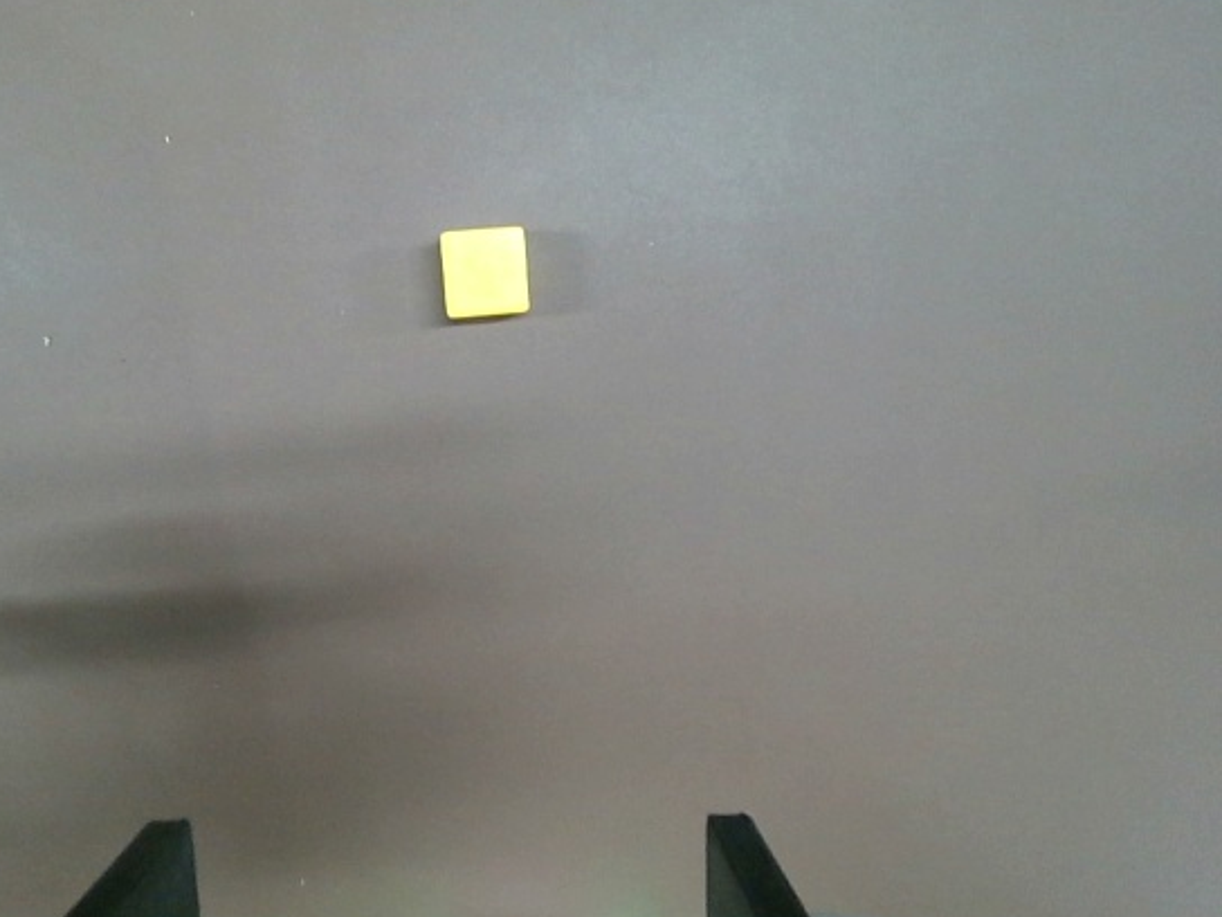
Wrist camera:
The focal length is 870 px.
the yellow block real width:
5.0 cm
